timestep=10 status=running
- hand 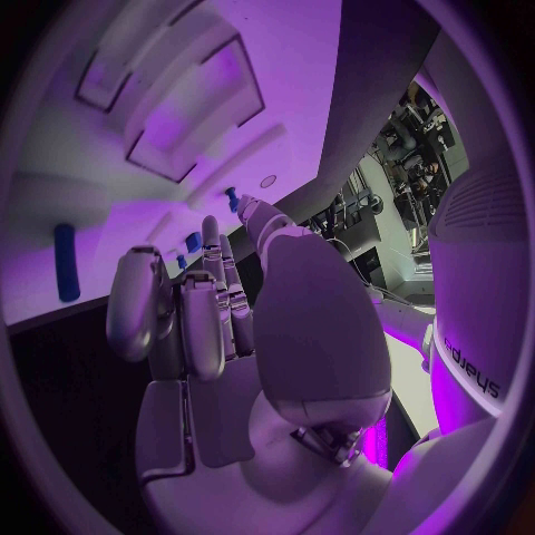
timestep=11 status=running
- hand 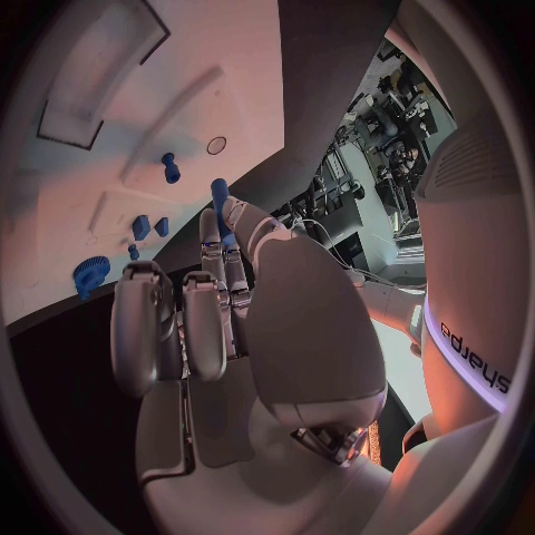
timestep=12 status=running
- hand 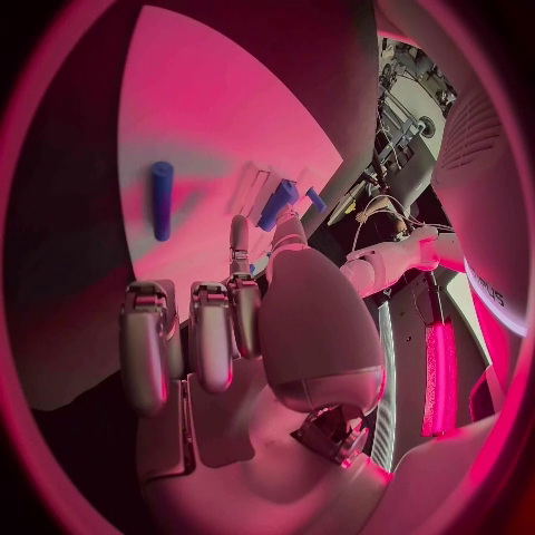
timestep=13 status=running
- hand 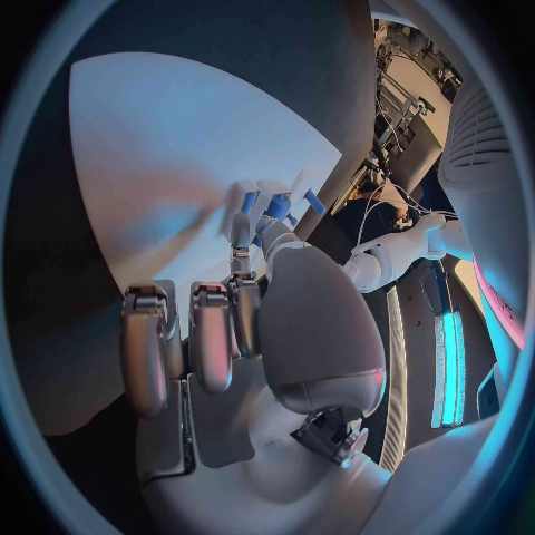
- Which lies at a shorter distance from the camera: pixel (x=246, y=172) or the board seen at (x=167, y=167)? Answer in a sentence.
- The board seen at (x=167, y=167) is the nearer one.
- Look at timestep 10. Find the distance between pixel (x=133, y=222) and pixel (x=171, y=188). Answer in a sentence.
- I'd say 0.047 m.
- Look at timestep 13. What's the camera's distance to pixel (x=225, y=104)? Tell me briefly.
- About 0.065 m.
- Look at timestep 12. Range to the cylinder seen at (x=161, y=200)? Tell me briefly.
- Looks like 0.078 m.
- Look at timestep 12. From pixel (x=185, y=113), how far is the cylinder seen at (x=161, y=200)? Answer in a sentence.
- It's about 0.045 m.
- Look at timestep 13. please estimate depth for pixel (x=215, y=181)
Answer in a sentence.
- It's about 0.103 m away.
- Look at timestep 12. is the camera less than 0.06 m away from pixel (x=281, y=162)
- Nope.
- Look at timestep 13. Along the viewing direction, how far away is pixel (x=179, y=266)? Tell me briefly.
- Around 0.138 m.
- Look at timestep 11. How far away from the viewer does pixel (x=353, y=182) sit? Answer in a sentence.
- It's 1.261 m away.
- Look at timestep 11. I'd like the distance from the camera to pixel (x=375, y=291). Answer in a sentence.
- The depth is 0.366 m.
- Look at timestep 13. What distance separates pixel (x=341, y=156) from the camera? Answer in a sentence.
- The camera is 0.277 m from pixel (x=341, y=156).
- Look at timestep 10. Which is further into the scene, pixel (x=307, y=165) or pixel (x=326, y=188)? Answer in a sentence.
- Pixel (x=326, y=188) is the more distant one.
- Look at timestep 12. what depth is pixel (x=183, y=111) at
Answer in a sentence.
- The depth is 0.061 m.
